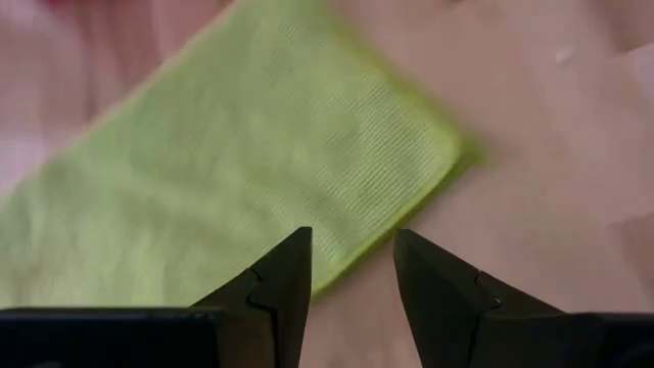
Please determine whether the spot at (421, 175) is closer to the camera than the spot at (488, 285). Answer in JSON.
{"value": false}
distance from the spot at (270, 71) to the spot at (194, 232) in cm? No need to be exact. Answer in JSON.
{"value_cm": 10}
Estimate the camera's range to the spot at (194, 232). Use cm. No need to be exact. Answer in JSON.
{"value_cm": 17}
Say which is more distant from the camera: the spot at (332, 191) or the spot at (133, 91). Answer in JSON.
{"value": "spot at (133, 91)"}
